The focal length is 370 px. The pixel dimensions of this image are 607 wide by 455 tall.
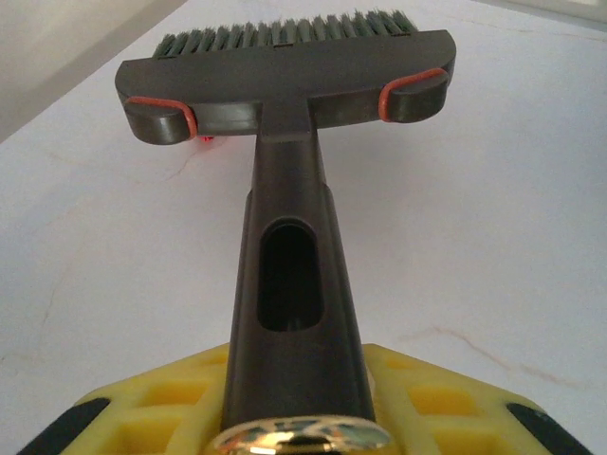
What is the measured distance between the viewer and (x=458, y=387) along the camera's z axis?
0.232 feet

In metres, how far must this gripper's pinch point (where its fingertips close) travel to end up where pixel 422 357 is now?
0.132

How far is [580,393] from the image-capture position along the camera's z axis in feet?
0.604

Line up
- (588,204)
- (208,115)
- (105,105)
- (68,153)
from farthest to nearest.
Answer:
(105,105) → (68,153) → (588,204) → (208,115)

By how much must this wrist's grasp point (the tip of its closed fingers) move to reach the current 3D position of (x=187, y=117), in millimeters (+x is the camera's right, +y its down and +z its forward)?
(-41, -72, 36)

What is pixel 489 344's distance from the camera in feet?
0.660

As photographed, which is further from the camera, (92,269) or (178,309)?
(92,269)

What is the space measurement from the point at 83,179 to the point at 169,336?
16.6 cm

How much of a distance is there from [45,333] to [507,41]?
1.384 feet

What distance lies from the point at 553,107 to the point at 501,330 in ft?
0.589

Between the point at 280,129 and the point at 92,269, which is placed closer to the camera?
the point at 280,129

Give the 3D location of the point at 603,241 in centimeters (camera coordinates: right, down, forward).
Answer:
(18.0, 0.8, 22.0)

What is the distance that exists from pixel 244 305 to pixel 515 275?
0.205 m

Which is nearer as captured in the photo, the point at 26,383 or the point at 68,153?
the point at 26,383

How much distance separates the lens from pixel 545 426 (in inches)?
2.29

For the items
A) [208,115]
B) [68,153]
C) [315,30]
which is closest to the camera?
[208,115]

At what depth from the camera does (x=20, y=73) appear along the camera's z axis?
38.9 centimetres

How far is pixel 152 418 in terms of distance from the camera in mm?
59

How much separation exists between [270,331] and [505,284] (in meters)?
0.200

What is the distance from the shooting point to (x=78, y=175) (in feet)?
1.023

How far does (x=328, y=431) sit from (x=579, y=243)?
23.8cm

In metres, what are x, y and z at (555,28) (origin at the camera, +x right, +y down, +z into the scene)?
(0.217, -0.170, 0.315)

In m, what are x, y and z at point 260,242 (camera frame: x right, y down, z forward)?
(-0.008, 0.003, 0.073)

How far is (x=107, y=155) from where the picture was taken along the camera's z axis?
0.319m

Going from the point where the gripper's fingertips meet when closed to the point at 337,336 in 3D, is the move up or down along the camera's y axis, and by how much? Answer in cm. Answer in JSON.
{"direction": "up", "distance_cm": 1.6}

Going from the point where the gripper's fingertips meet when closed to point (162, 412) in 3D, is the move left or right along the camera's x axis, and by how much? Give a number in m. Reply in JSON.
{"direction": "left", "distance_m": 0.024}

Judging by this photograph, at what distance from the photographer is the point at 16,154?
335mm
